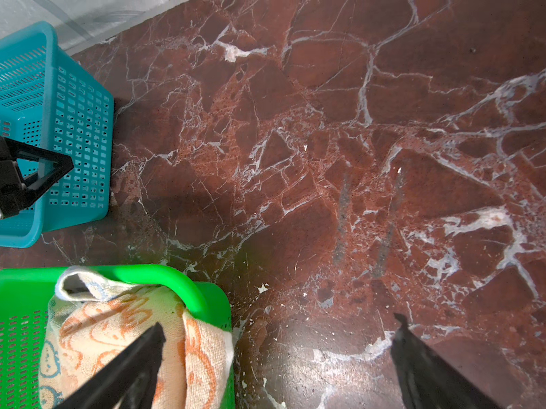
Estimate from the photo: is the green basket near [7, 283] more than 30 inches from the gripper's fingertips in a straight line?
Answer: No.
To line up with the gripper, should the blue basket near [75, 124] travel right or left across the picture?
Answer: Right.
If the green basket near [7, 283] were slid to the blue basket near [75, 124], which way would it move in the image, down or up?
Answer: Up.
